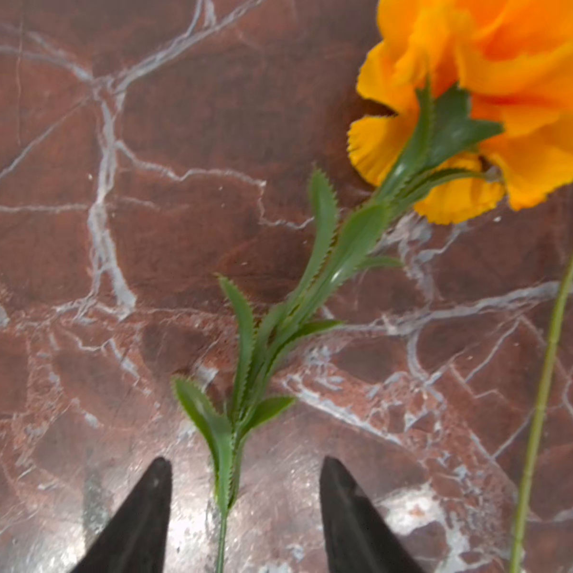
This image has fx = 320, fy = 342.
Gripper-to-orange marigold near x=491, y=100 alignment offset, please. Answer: 65 mm to the right; 91 mm up.
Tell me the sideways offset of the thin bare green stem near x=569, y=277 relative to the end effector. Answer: 129 mm to the right.
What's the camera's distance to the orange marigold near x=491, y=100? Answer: Approximately 85 mm.
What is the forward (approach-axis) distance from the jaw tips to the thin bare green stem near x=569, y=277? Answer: Approximately 55 mm.
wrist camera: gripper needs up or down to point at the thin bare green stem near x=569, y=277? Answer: Up.
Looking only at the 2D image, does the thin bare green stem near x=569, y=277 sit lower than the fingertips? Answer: No.
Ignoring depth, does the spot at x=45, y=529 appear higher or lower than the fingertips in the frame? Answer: Lower.
